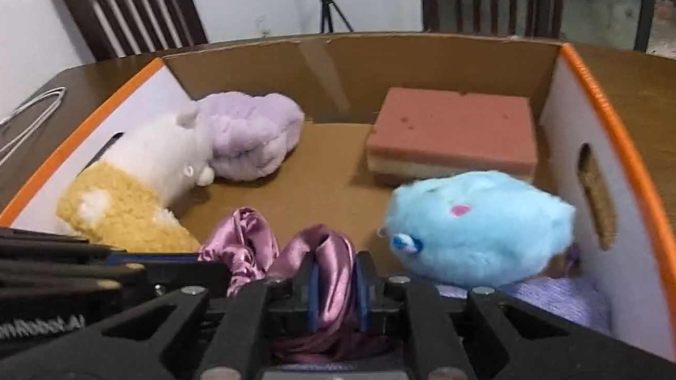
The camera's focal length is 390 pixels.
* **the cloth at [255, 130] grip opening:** 62 millimetres
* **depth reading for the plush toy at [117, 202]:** 185 millimetres
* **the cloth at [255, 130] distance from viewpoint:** 241 millimetres
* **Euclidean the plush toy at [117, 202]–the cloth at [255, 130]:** 98 millimetres
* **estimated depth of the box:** 281 millimetres
